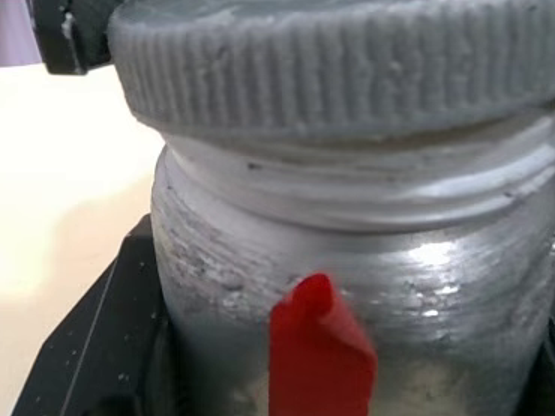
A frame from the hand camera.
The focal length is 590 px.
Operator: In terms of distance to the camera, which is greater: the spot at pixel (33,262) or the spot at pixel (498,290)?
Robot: the spot at pixel (33,262)
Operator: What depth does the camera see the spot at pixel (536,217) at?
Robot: ~5.8 cm
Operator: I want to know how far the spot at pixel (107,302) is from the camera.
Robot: ~6.7 cm
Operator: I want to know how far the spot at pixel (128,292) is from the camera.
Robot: ~6.8 cm
